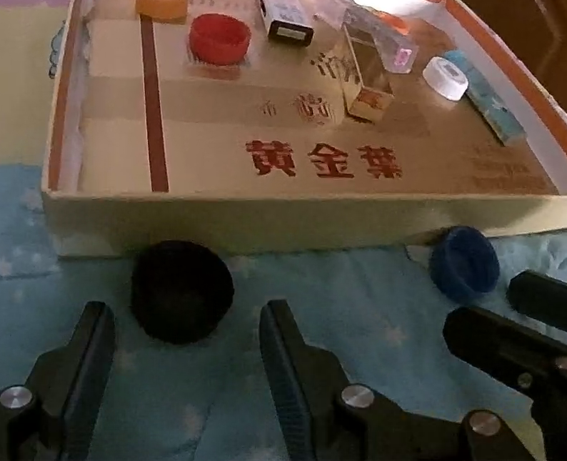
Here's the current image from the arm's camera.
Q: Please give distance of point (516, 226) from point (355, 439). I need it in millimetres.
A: 162 mm
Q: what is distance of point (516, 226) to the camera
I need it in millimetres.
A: 197 mm
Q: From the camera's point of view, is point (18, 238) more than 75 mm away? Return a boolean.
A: true
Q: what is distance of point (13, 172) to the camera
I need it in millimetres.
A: 136 mm
